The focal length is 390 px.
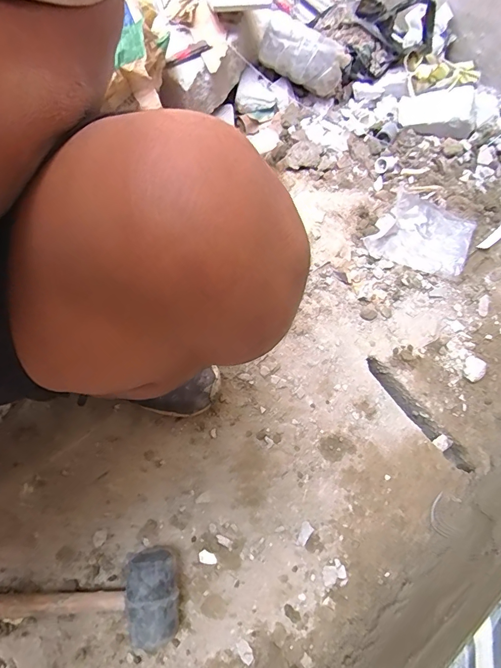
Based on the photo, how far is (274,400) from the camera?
1.872 ft

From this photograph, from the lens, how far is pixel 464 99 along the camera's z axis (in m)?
0.691

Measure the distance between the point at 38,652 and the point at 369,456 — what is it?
0.473 m

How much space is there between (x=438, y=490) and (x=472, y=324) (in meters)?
0.264

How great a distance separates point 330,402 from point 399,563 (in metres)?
0.216

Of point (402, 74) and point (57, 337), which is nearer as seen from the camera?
point (57, 337)

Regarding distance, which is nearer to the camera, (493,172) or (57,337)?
(57,337)

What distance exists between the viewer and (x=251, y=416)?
1.848 feet

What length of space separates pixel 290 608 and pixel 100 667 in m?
0.232

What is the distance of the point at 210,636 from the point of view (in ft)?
1.523

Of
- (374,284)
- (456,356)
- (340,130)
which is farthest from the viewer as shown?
(340,130)

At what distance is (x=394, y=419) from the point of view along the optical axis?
561 mm

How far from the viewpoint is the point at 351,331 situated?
0.614 meters

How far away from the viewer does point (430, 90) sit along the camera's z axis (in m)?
0.722

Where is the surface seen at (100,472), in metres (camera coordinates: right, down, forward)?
(-0.207, 0.190, 0.535)

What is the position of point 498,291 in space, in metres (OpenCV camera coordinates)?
(0.407, -0.070, 0.637)

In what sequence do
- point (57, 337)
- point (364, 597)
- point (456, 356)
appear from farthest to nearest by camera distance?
point (456, 356), point (364, 597), point (57, 337)

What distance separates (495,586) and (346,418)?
253mm

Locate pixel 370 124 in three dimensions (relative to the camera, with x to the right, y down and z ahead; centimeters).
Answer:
(23.3, -40.5, 75.0)

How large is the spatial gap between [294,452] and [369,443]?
10.7cm

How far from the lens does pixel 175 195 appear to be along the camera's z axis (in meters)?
0.156

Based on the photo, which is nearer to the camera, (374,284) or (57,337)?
(57,337)

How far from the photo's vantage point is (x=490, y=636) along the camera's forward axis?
30.8 cm
